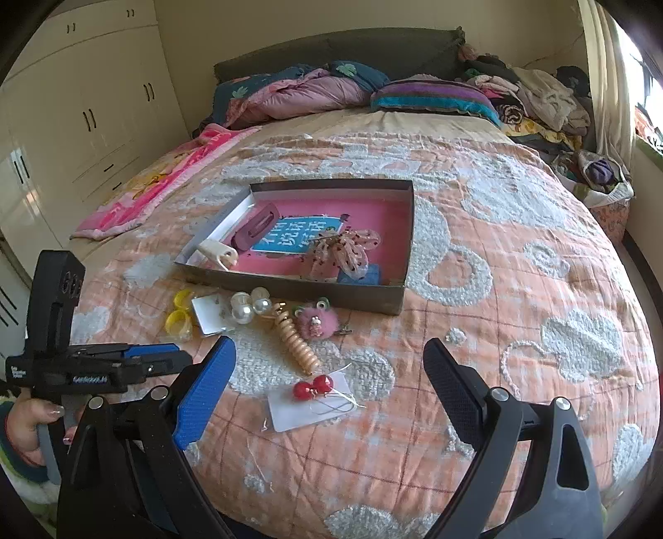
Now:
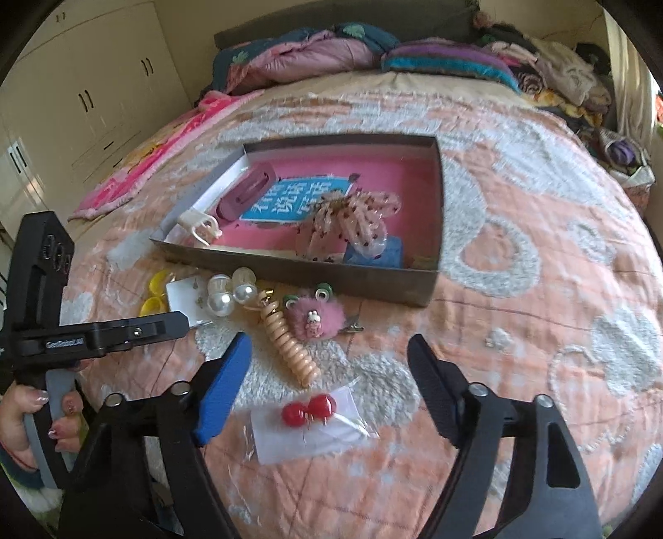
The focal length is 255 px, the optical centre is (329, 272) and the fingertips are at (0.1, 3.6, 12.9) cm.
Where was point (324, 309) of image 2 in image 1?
[323, 315]
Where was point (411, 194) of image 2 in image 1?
[389, 230]
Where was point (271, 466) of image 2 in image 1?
[283, 434]
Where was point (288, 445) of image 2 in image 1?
[297, 415]
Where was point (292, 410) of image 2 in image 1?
[301, 387]
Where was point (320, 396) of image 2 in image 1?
[322, 376]
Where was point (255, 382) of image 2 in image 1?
[270, 372]
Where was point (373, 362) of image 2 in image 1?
[359, 354]
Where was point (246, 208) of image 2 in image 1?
[256, 241]
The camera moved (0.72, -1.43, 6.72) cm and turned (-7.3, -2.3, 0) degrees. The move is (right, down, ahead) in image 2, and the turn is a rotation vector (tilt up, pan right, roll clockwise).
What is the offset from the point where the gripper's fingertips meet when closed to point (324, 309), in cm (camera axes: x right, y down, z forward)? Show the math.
In image 1: (323, 315)
Lens distortion: small
With the camera's turn undone = (323, 315) rotated by (7.3, 2.3, 0) degrees = (333, 282)
Parallax in y = 282 - 309 = -27 px
Pixels from centre = 282 - 272 = 10 px
Depth = (focal length × move down - pixels from centre × move ahead) / parallax = (255 × (-1.43) - 10 × 6.72) / (-27) = (-364.65 - 67.2) / (-27) = -431.85 / (-27) = 16.0 cm
Right of the camera = (x - centre x) × depth / focal length = (324 - 329) × 16.0 / 255 = -0.3 cm
Down from the camera = (y - centre y) × depth / focal length = (309 - 272) × 16.0 / 255 = 2.3 cm
Offset = (right, down, depth) - fingertips = (-0.3, 2.3, 16.0) - (0.1, 3.6, 12.9) = (-0.4, -1.3, 3.1) cm
If I closed now, would that point be between the fingertips? no
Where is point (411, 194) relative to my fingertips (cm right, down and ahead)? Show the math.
In image 1: (389, 230)
Lens distortion: small
With the camera's turn undone = (389, 230) rotated by (7.3, 2.3, 0) degrees = (402, 195)
Parallax in x = 402 - 411 = -9 px, too small to triangulate
Depth by eye ≈ 25.4 cm
Right of the camera ≈ 8.7 cm
Down from the camera ≈ -8.4 cm
Offset = (right, down, depth) - fingertips = (8.7, -8.4, 25.4) - (0.1, 3.6, 12.9) = (8.6, -12.0, 12.5) cm
If I closed now, would that point be between the fingertips? no
